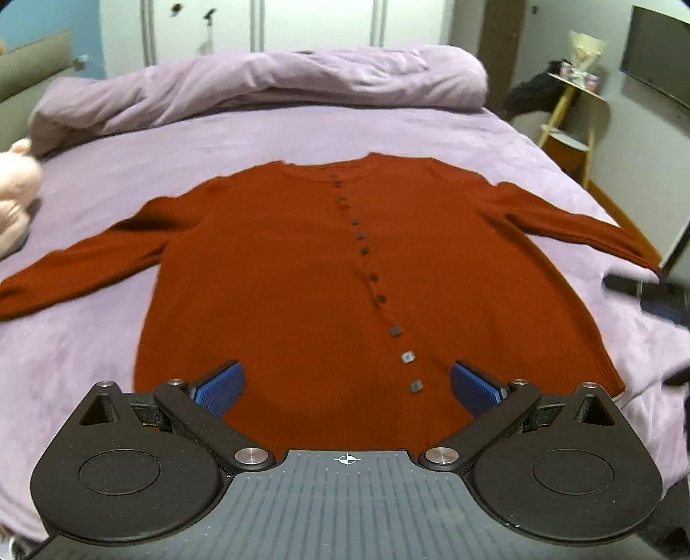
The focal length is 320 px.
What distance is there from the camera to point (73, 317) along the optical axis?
284 mm

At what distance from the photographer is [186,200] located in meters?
0.437

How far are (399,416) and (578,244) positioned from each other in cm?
40.5

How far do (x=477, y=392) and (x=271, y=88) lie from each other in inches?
36.81

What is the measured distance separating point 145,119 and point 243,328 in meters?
0.864

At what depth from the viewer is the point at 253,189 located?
1.545 ft

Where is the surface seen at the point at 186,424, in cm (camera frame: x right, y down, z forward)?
(-4.1, 3.6, 6.8)

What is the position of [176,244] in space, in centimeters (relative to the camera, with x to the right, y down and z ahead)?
(-22.5, -5.2, 38.0)

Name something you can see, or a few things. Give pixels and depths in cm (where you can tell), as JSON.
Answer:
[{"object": "wooden shelf stand", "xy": [557, 111], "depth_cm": 146.4}, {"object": "rolled lilac duvet", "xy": [259, 86], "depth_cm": 75.8}, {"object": "pink plush toy", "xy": [13, 194]}, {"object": "bed", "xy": [108, 181], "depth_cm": 51.4}, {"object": "rust-red buttoned cardigan", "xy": [302, 267], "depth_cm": 35.3}]

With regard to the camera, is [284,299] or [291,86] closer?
[284,299]

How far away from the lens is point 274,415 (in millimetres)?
236

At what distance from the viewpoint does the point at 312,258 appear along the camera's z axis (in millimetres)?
365

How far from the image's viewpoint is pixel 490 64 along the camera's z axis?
2.617 meters

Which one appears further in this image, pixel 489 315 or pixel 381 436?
pixel 489 315

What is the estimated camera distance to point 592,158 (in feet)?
5.061

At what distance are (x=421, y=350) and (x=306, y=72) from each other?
80.7 cm

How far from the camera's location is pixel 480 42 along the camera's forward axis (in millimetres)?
2706

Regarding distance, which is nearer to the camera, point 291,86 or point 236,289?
point 236,289
